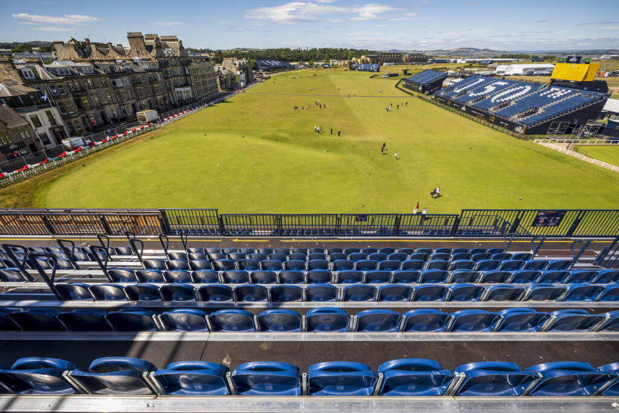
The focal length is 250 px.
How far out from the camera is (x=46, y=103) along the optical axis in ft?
115

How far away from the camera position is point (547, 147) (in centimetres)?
3528

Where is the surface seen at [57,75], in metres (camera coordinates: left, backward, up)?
(37.29, -37.41, 19.29)

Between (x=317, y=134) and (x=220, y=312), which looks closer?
(x=220, y=312)

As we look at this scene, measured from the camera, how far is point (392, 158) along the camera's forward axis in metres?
30.4

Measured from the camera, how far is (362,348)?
18.3 feet

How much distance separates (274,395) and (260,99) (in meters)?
74.4

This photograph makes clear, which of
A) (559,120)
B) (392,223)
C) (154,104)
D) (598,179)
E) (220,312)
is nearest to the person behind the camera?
(220,312)

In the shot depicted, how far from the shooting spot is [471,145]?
35.9 m

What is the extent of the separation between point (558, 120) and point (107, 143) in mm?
68442

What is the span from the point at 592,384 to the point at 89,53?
7719 centimetres

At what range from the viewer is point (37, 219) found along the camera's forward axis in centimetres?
1456

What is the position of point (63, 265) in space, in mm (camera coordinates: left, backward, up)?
(9229, -9484, -2219)

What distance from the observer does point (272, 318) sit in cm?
561

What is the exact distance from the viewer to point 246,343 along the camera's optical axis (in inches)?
220

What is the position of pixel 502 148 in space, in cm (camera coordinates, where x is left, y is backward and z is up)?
(-2663, -3491, 800)

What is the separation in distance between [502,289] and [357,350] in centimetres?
432

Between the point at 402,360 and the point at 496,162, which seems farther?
the point at 496,162

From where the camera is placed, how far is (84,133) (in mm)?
40656

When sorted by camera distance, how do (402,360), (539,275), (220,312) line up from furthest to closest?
1. (539,275)
2. (220,312)
3. (402,360)

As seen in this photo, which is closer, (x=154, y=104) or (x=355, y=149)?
(x=355, y=149)

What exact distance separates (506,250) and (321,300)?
10.5 metres

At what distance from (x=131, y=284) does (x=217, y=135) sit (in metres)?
36.4
